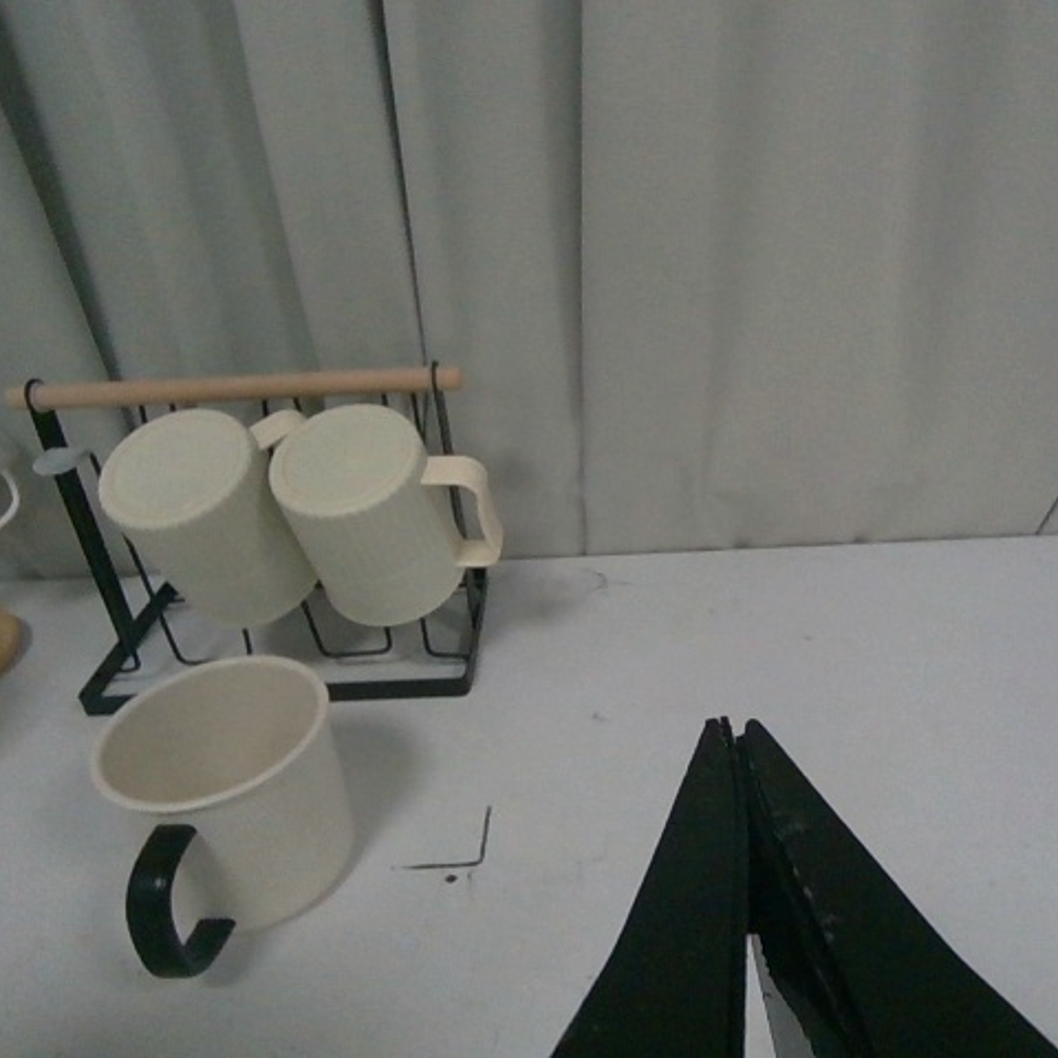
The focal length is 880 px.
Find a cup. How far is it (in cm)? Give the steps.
Position in the image: (221, 759)
Edge pixels: (194, 669), (256, 928)
Size in pixels = sqrt((256 - 194)**2 + (928 - 669)**2) = 266 px
Actual size ~ 11.6 cm
Distance = focal length * actual size / size in pixels = 880 * 11.6 / 266 = 38.4 cm
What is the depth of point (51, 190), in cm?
48.4
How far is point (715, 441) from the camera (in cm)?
58.7
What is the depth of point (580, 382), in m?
0.55
